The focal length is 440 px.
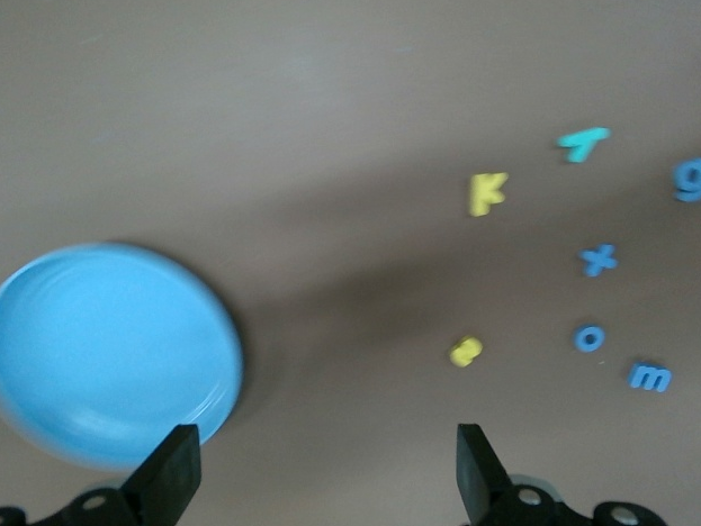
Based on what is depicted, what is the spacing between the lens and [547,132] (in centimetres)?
34.0

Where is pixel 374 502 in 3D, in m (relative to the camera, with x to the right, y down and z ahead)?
(0.024, 0.241, 0.430)

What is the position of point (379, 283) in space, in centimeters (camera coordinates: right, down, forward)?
(2.5, 1.8, 36.7)

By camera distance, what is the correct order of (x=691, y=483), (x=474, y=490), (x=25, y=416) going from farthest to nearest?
(x=691, y=483) > (x=25, y=416) > (x=474, y=490)

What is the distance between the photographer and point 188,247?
35.0 cm

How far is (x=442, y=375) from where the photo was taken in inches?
15.53

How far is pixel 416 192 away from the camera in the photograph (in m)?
0.348

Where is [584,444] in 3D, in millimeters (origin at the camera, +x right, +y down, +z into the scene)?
(233, 181, 424)

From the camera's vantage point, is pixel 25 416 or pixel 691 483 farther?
pixel 691 483

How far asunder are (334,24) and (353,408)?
31.7cm

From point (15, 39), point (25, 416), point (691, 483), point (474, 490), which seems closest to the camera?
point (474, 490)

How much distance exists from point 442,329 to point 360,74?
21.9 centimetres

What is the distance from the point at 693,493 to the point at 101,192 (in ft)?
2.093

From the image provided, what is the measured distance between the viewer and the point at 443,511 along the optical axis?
438mm

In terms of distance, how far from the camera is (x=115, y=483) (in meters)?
0.406

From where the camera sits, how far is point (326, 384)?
391 millimetres

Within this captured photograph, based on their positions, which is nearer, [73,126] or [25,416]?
[73,126]

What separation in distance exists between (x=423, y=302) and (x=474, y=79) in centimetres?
18.1

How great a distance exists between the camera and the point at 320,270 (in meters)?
0.361

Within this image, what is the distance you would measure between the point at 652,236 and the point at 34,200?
0.503 meters

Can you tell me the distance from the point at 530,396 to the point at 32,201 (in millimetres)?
454

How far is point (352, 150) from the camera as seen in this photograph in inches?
13.24

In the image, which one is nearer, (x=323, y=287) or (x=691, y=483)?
(x=323, y=287)
